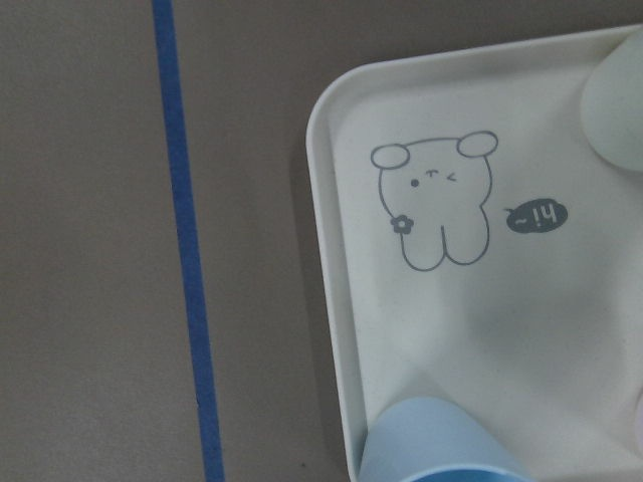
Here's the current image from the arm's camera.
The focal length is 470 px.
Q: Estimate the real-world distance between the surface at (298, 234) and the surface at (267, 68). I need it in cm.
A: 8.2
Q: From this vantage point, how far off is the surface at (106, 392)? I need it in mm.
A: 239
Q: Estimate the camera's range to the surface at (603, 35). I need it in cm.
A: 20.8
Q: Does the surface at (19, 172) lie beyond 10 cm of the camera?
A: yes
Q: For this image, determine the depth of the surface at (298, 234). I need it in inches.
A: 9.1
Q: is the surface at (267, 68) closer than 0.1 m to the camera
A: no
